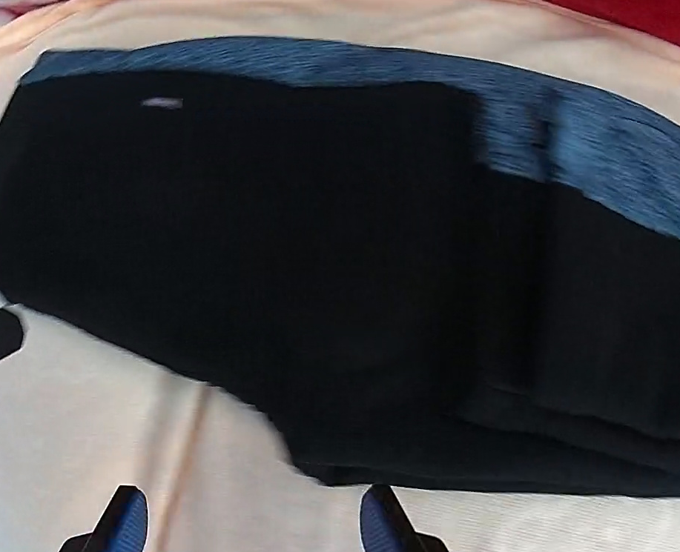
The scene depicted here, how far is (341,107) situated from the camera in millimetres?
227

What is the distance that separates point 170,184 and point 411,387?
161 millimetres

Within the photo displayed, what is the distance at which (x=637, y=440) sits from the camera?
0.142 m

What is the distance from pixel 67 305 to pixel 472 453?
0.714 ft

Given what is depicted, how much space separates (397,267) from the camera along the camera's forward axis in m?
0.190

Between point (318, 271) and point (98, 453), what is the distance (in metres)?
0.156

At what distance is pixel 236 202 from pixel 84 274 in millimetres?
92

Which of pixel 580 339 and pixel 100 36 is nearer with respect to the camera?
pixel 580 339

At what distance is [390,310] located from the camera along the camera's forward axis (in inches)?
7.28

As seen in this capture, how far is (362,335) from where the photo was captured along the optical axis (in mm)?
185

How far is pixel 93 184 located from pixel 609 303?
25.9 cm

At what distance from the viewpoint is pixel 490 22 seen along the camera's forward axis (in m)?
0.228

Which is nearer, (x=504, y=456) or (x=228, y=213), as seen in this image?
(x=504, y=456)

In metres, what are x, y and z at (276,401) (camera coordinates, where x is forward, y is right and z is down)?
(0.192, -0.027, 0.054)

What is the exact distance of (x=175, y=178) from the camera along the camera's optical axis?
23.3cm

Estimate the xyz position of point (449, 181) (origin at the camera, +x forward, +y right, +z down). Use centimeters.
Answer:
(19.6, 4.9, -4.3)

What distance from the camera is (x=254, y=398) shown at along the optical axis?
0.649 feet

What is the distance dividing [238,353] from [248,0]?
0.231 meters

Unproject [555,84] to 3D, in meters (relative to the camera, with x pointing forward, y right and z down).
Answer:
(0.193, 0.108, -0.098)

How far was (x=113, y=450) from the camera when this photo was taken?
211 millimetres

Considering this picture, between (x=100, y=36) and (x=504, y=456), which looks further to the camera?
(x=100, y=36)
